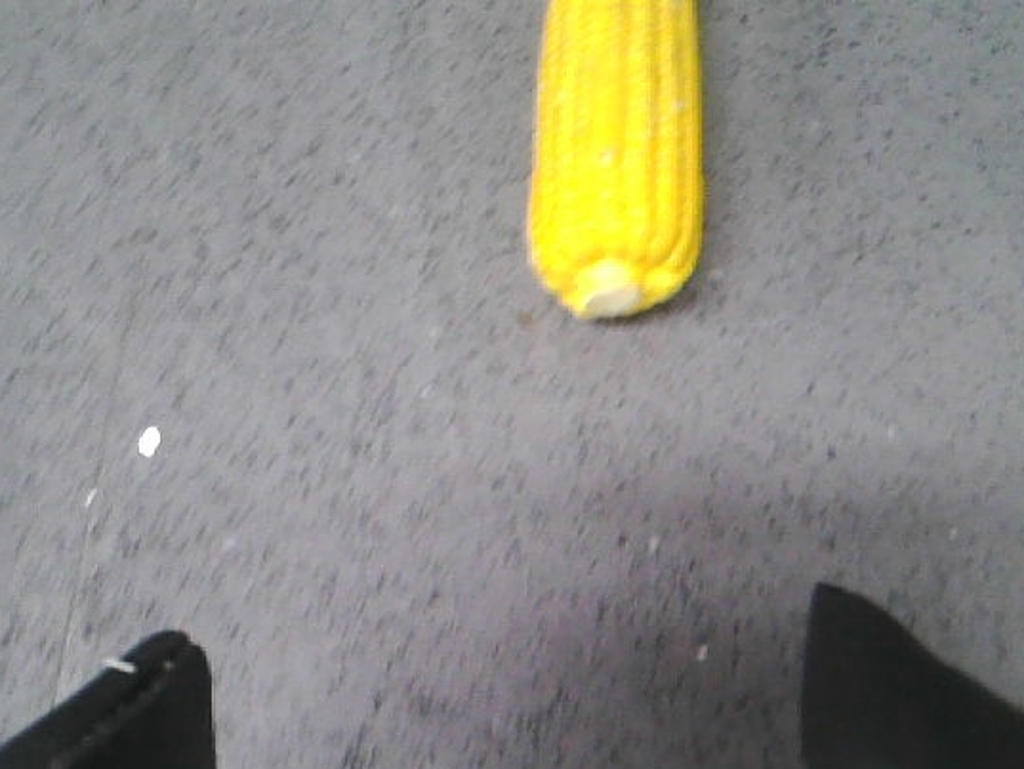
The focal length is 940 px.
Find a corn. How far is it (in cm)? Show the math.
Location: (618, 176)
Opposite edges: (534, 159), (700, 159)
Size in the image = 700 − 534 = 166 px
Physical size ≈ 4.7 cm
Distance from the camera = focal length × physical size / size in the image = 940 × 4.7 / 166 = 26.6 cm
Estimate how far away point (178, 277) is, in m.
0.302
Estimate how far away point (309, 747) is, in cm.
25.5
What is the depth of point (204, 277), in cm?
30.2
